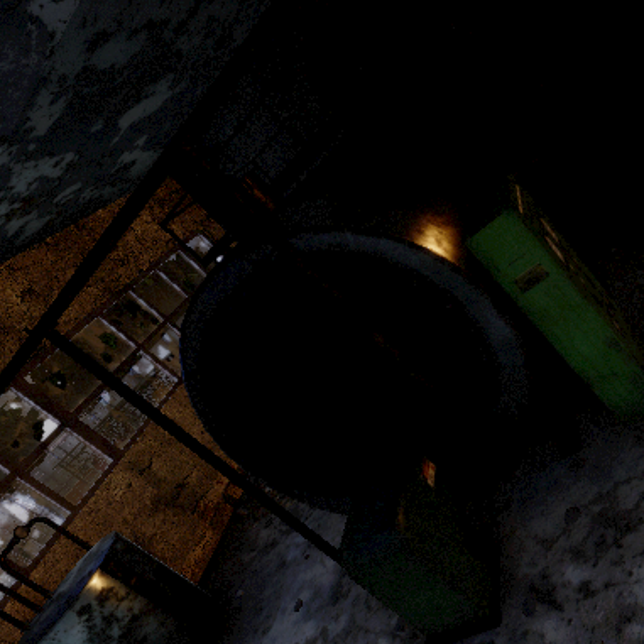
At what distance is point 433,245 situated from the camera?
4.62 metres

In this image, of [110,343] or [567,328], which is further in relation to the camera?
[110,343]

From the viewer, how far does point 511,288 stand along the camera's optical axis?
452 cm

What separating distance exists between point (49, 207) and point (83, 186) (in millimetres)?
995

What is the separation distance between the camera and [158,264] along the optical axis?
15180 millimetres

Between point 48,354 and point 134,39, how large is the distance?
6140 millimetres

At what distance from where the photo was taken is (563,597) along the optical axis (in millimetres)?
4059

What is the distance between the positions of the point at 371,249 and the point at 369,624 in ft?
13.4

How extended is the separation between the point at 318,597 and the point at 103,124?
29.2ft

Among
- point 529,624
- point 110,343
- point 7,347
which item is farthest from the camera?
point 110,343

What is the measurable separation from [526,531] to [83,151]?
10.0 metres

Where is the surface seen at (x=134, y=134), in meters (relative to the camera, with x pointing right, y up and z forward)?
(-3.91, 3.93, 12.39)

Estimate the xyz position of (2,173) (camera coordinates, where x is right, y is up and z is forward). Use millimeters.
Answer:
(-4701, 2162, 8836)

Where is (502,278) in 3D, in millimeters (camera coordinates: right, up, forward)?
(1552, 358, 4496)

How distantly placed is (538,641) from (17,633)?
310 inches

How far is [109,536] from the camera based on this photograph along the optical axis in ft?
28.3

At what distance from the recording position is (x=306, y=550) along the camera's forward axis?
8034 millimetres

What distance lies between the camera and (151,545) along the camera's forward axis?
408 inches

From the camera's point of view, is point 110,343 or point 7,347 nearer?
point 7,347

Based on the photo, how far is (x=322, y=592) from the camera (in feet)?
22.5

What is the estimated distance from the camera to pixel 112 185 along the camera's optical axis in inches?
553

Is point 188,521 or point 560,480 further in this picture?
point 188,521

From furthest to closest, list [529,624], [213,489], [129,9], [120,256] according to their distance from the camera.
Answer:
1. [120,256]
2. [213,489]
3. [129,9]
4. [529,624]
